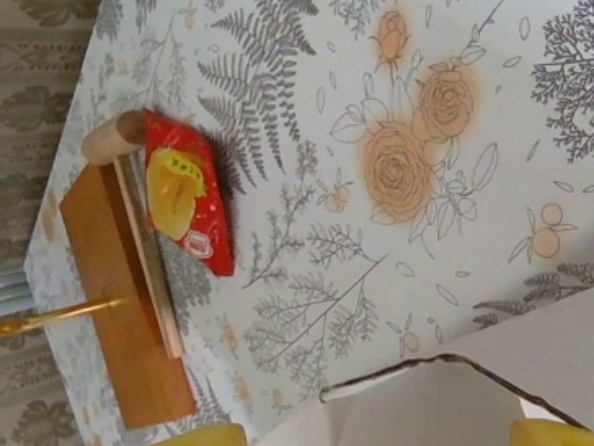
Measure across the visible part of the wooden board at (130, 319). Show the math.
Physical size ~ 20.7 cm
Edge pixels: (84, 170), (161, 420)
Size in pixels = sqrt((161 - 84)**2 + (420 - 170)**2) = 262 px
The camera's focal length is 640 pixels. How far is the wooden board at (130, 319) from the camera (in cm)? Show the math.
Depth = focal length * physical size / size in pixels = 640 * 20.7 / 262 = 50.6 cm
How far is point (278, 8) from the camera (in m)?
0.320
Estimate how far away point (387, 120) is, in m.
0.277
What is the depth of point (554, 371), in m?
0.116
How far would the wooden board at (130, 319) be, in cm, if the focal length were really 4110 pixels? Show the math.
Depth = focal length * physical size / size in pixels = 4110 * 20.7 / 262 = 324.7 cm
